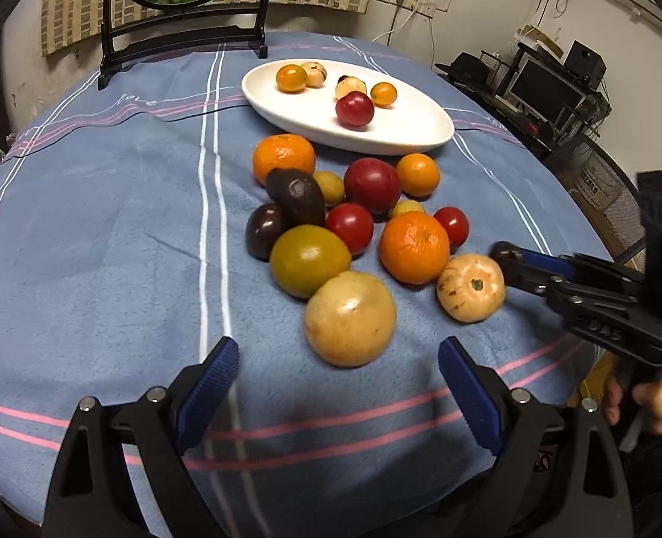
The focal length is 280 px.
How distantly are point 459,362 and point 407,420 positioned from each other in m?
0.046

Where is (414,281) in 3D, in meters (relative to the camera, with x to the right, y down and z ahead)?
(0.050, 0.007, 0.158)

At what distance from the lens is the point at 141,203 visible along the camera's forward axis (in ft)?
0.541

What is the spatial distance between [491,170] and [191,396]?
370mm

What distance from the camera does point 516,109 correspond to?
0.863 meters

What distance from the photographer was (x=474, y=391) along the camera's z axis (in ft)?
0.248

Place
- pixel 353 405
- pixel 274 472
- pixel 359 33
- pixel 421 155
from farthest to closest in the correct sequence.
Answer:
pixel 359 33
pixel 421 155
pixel 353 405
pixel 274 472

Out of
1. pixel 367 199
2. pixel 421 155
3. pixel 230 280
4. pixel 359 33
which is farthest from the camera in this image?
pixel 359 33

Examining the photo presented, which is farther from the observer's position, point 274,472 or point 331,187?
point 331,187

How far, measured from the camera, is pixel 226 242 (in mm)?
161

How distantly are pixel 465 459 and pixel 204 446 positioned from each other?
125 millimetres

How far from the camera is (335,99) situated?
0.304 m

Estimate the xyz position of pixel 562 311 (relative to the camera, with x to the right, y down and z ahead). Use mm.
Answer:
(132, 25, 114)

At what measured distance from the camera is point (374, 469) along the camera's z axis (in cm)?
9.6

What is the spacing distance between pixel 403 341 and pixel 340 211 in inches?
3.28

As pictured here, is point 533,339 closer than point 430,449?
No

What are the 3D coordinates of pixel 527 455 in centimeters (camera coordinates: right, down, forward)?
(4.7, 4.6, 4.2)

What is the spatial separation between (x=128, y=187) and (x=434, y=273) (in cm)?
23.6

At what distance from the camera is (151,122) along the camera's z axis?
206mm

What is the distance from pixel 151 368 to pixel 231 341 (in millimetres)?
51

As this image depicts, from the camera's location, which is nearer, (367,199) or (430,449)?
(430,449)

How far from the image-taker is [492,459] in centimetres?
10.3

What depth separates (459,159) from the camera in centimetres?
28.2
